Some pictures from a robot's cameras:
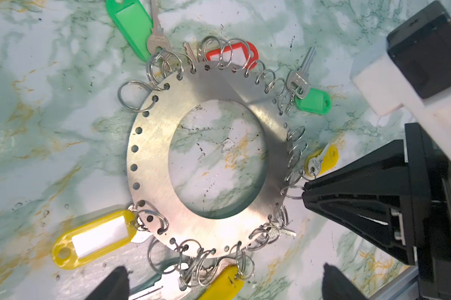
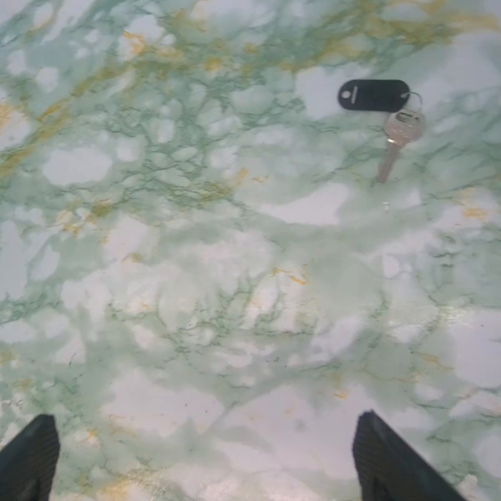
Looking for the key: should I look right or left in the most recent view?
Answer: right
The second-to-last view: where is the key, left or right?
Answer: left
